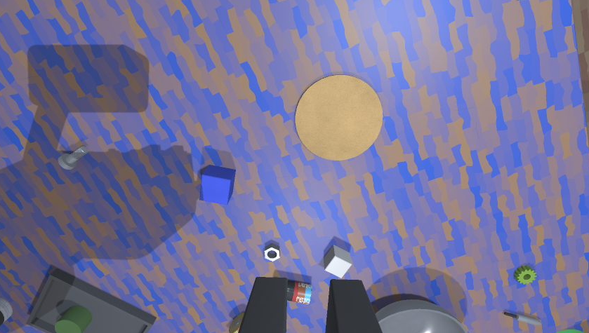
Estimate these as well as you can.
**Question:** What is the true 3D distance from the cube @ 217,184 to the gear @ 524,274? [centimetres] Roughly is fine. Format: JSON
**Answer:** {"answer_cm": 41}

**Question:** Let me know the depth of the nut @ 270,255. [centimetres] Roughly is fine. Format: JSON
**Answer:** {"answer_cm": 45}

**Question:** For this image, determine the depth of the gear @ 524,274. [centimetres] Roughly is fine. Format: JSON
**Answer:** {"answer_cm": 45}

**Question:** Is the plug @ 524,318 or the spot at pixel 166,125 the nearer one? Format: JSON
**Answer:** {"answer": "spot at pixel 166,125"}

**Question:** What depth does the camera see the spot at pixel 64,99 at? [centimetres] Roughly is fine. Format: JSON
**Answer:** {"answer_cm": 39}

